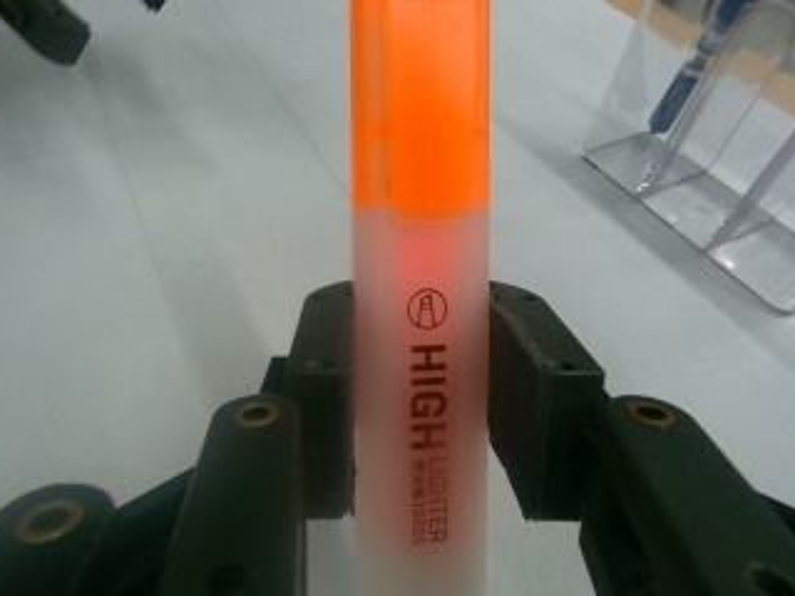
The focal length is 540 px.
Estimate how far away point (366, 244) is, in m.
0.092
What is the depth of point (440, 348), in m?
0.091
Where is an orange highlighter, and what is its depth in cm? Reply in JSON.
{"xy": [418, 38], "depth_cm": 8.5}
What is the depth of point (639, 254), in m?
0.244
